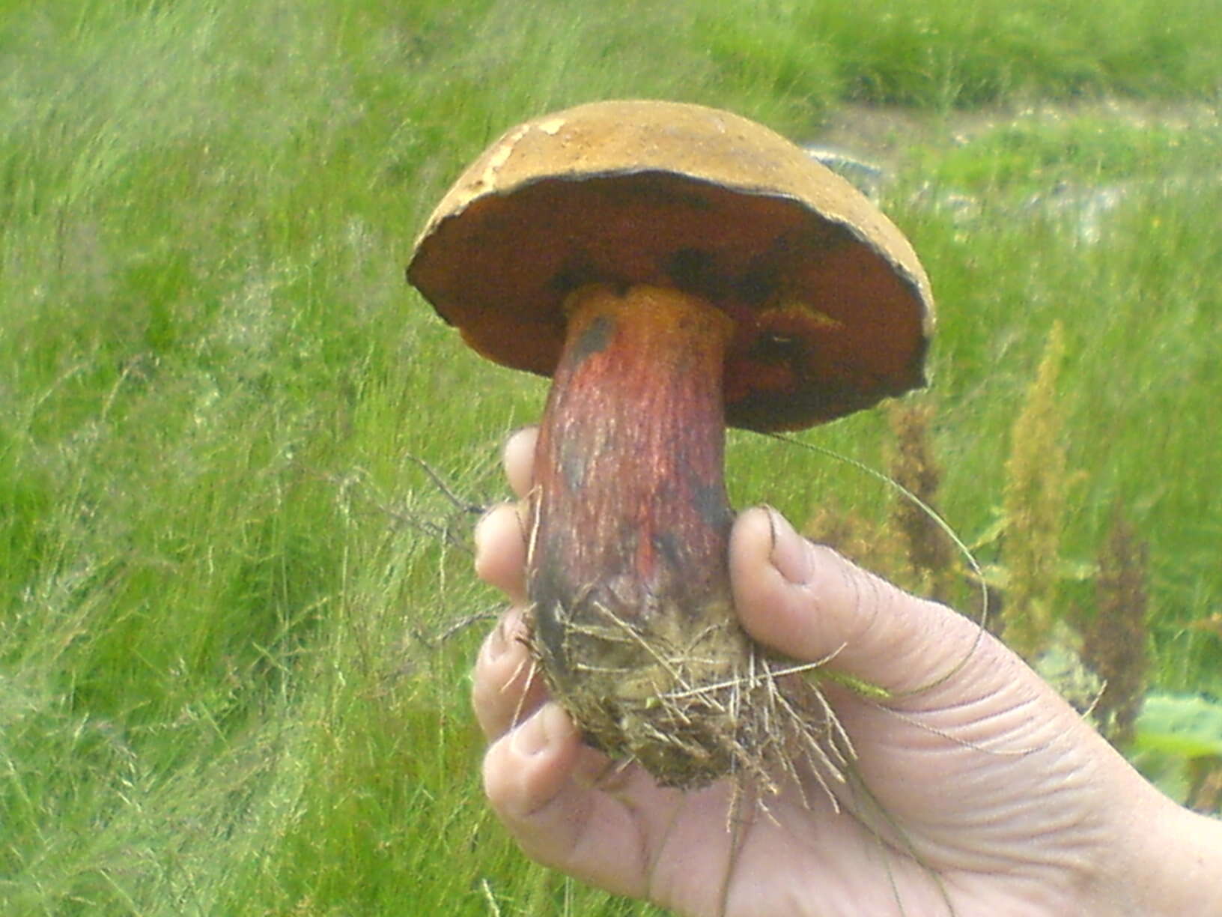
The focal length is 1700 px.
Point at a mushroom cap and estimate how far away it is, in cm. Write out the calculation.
Pixel: (686, 240)
Endpoints: (448, 195), (931, 313)
Size in the image = √((931 − 448)² + (313 − 195)²) = 497 px
Actual size ≈ 9.4 cm
Depth = focal length × actual size ÷ size in the image = 1700 × 9.4 ÷ 497 = 32.2 cm
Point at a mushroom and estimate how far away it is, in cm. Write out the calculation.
Pixel: (657, 389)
Endpoints: (661, 106), (676, 785)
Size in the image = √((676 − 661)² + (785 − 106)²) = 679 px
Actual size ≈ 12.8 cm
Depth = focal length × actual size ÷ size in the image = 1700 × 12.8 ÷ 679 = 32.0 cm
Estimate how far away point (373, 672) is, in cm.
40.6
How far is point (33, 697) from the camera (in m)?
0.402
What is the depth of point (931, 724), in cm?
33.7
